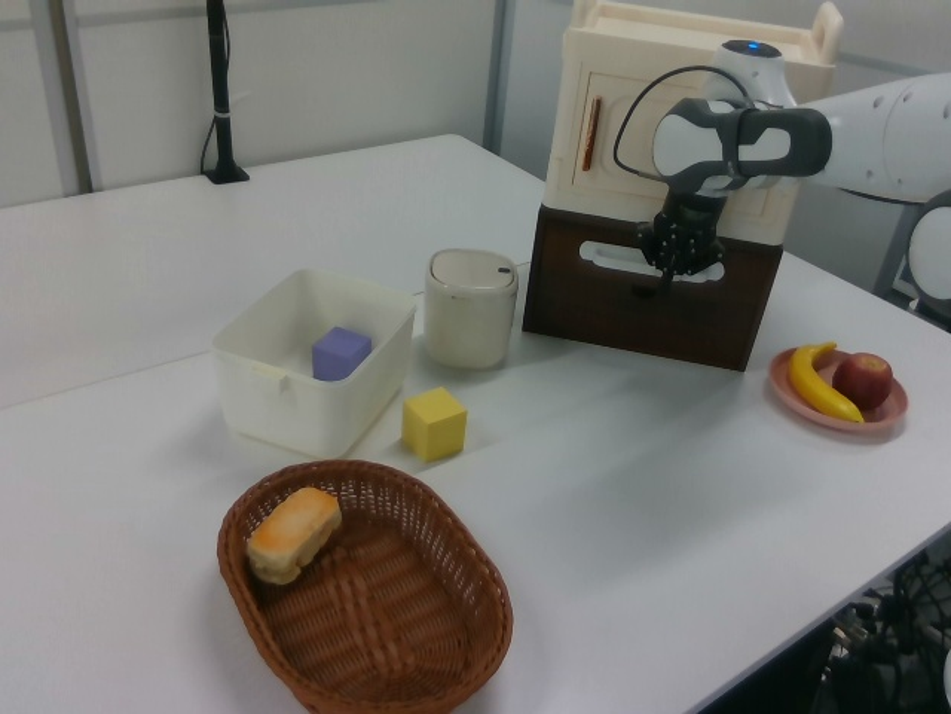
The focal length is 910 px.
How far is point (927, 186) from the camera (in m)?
0.754
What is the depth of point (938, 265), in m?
0.658
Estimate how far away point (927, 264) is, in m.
0.667
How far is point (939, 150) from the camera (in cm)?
72.2
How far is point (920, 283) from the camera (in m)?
0.687
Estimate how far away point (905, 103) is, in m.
0.758
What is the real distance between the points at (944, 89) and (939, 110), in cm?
2.2
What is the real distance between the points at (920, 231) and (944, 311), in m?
0.063
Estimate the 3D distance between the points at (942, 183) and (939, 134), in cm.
4.1
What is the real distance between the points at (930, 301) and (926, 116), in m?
0.160
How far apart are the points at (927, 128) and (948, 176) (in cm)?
4.2
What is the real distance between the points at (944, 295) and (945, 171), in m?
0.126
